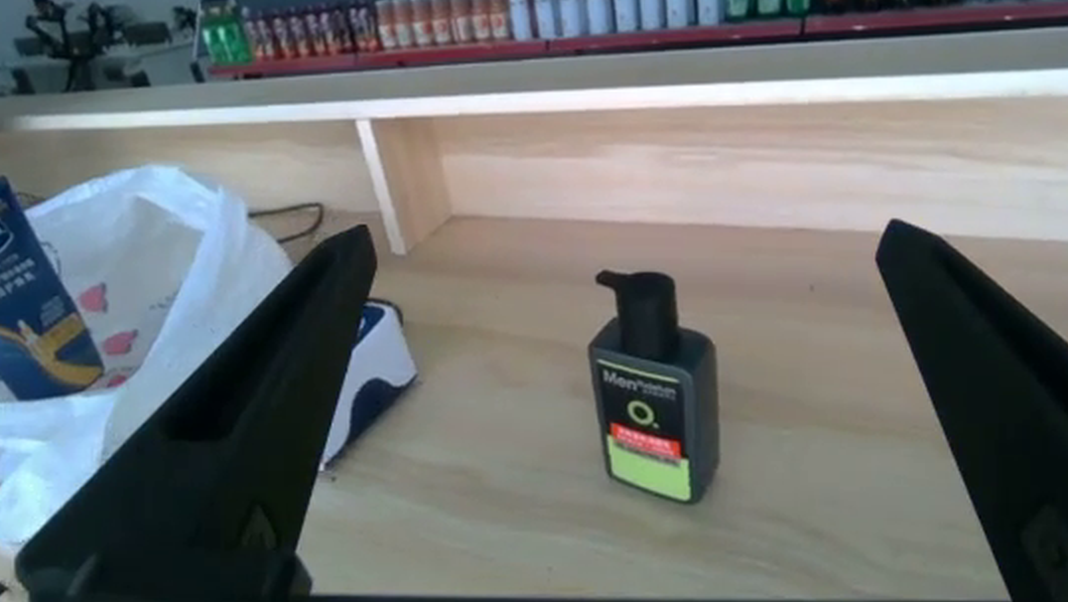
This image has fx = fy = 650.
<question>Suppose the image is mirrored across its vertical midline. Is the blue pack then left or right of centre?</question>
<answer>right</answer>
<question>Nudge the blue pack a little leftward in the picture: are the bottle at x=654, y=360 and the blue pack then closer together or further apart?</question>
<answer>further apart</answer>
<question>Suppose someone insists the blue pack is not closer to the camera than the bottle at x=654, y=360. Are they right or wrong?</question>
<answer>right</answer>
<question>Suppose a depth sensor read the bottle at x=654, y=360 as exactly as far away as the blue pack, and the reading for the blue pack was accurate. Was the reading for the bottle at x=654, y=360 too high or too low?</question>
<answer>too high</answer>
